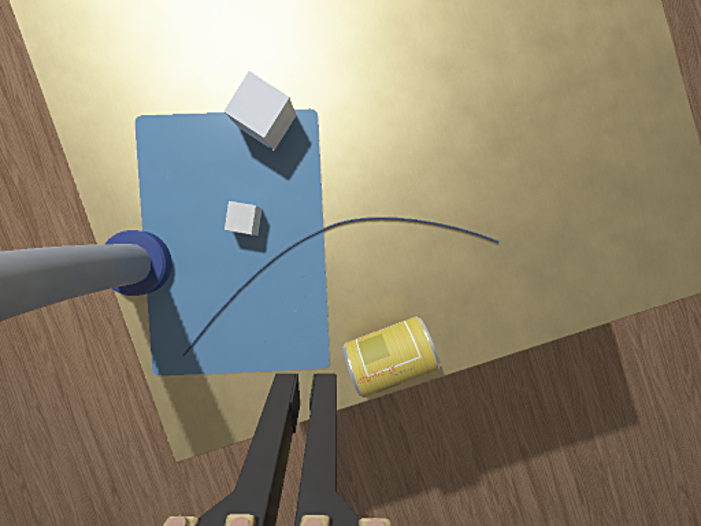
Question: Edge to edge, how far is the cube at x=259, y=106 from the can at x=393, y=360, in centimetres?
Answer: 28.0 cm

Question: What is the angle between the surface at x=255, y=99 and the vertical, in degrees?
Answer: 90°

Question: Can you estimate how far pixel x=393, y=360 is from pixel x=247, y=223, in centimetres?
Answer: 25.6 cm

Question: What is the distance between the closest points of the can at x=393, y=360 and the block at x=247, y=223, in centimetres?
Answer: 18.9 cm

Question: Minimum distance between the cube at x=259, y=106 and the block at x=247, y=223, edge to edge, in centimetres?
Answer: 8.1 cm

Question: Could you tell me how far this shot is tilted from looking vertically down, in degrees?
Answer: 3°

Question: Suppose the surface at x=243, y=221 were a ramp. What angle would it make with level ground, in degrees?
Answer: 0°

